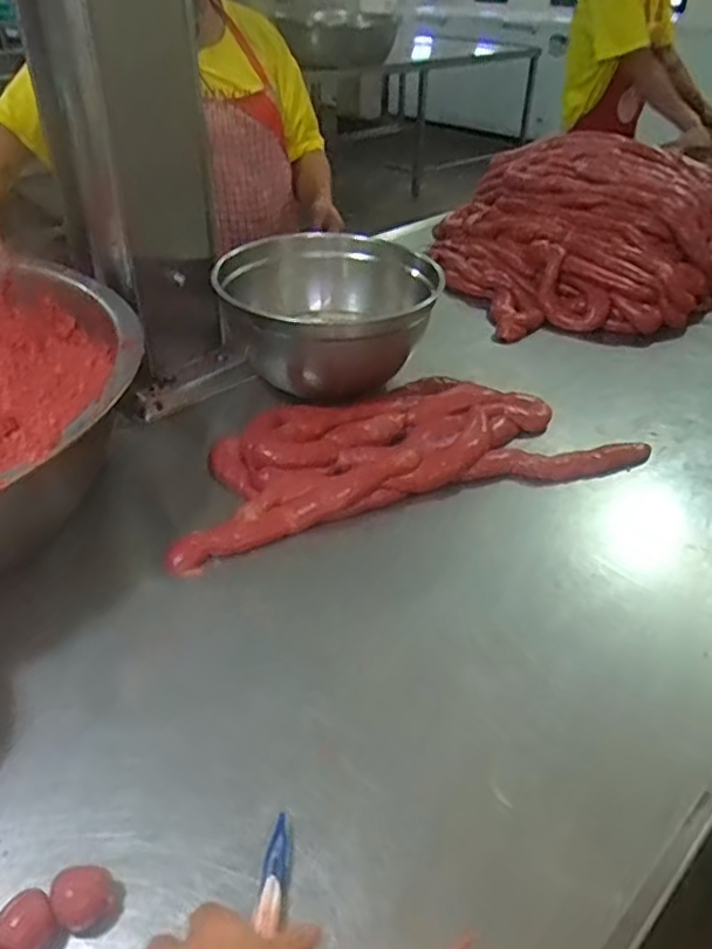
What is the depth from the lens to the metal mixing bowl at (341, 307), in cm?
99.3
